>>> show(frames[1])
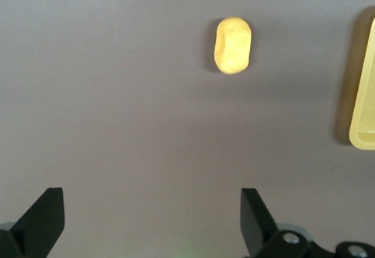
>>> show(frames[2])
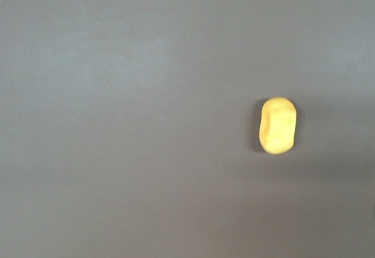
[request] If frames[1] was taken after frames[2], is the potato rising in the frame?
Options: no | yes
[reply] yes
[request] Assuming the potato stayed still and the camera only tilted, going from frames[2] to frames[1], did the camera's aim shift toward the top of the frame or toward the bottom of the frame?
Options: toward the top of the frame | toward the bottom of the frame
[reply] toward the bottom of the frame
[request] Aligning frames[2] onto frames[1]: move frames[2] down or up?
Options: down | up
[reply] up
